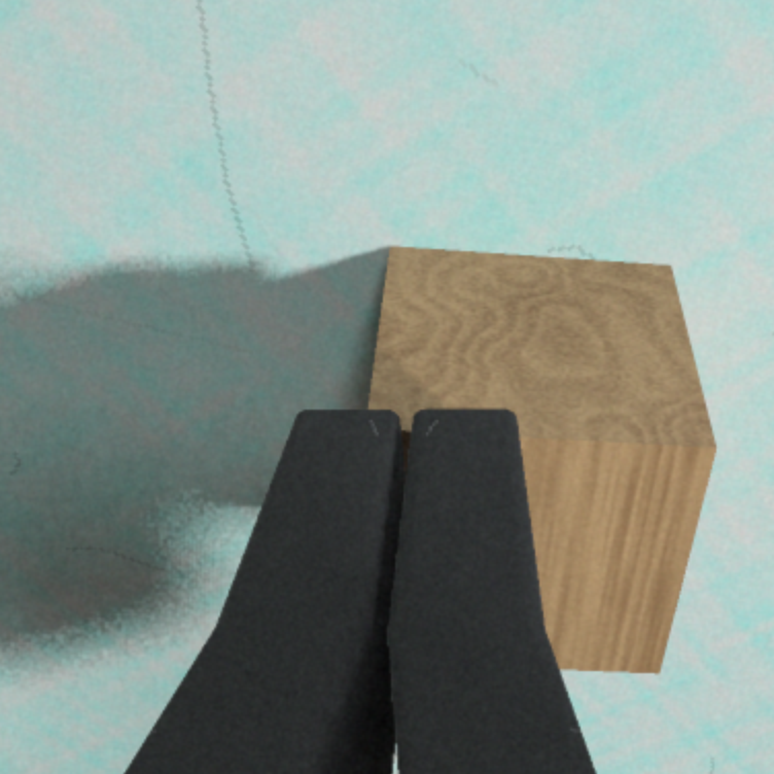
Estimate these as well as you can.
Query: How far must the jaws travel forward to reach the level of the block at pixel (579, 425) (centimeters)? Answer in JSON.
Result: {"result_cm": 0.8}
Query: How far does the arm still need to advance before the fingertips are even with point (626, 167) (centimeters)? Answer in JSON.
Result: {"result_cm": 3.8}
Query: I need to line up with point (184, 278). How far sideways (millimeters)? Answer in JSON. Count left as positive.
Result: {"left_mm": 29}
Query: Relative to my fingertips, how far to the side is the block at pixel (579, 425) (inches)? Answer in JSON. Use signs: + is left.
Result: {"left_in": -0.6}
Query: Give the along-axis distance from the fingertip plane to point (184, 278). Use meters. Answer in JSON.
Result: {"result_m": 0.036}
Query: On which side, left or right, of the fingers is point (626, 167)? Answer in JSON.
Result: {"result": "right"}
